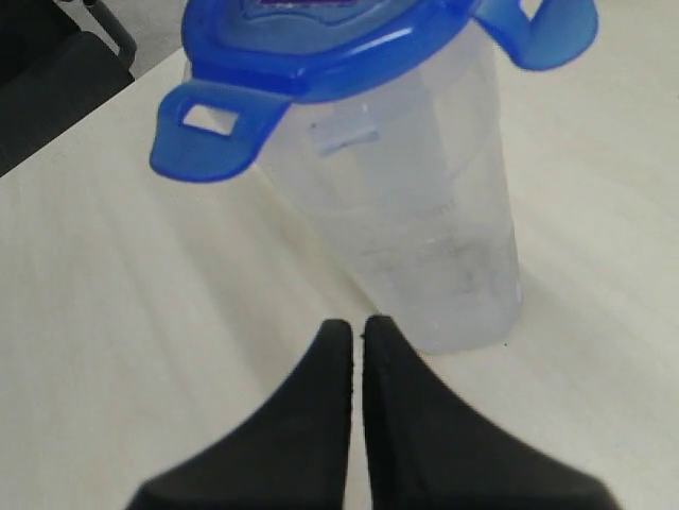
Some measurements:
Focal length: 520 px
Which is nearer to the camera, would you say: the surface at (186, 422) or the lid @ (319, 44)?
the lid @ (319, 44)
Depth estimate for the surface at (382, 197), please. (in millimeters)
141 millimeters
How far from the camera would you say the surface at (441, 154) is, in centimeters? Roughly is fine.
13 centimeters
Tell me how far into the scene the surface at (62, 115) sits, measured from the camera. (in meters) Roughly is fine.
1.09 meters
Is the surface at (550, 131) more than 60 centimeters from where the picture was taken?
no
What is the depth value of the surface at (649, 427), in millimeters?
199 millimeters
